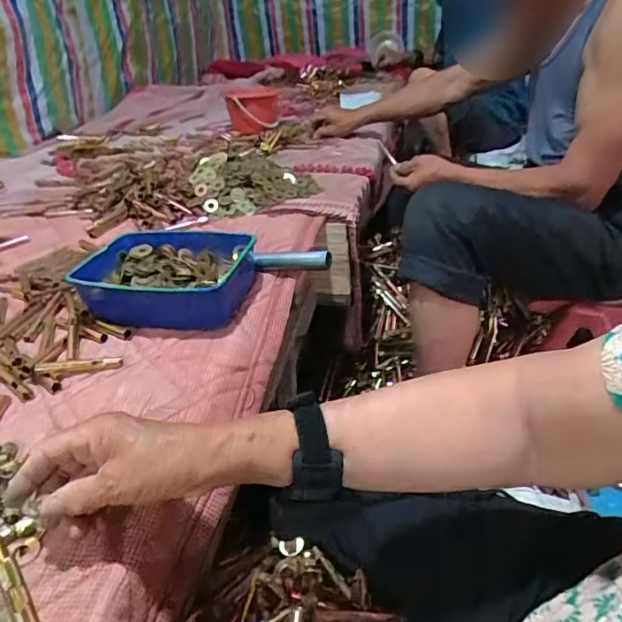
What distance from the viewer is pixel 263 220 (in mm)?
825

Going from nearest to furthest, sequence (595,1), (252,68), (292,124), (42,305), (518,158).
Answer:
(42,305), (595,1), (292,124), (518,158), (252,68)

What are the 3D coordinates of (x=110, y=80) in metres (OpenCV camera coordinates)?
(-0.714, -0.821, 1.749)

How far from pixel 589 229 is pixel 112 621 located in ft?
3.043

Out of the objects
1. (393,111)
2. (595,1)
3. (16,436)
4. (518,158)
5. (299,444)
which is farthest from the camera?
(518,158)

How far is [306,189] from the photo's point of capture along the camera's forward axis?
3.186ft

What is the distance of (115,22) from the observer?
1663mm

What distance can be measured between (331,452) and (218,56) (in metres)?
2.457

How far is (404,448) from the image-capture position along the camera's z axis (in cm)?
35.7

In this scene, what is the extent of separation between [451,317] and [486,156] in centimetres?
146.0

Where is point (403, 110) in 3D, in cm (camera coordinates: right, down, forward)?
(24.9, -54.0, 132.3)

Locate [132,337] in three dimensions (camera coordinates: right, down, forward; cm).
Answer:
(-20.7, 3.0, 57.0)

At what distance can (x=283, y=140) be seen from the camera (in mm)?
1314

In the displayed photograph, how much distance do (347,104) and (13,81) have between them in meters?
0.936

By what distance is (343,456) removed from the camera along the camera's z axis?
35.5 cm

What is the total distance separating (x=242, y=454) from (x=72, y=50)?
1.579 meters

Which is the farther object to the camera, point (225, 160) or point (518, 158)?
point (518, 158)

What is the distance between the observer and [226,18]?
7.680 ft

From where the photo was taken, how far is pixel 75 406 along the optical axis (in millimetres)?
485

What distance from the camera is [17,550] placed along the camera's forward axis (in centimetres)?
36.1

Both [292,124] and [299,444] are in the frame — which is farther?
[292,124]

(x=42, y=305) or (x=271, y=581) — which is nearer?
(x=271, y=581)

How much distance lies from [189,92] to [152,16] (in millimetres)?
287
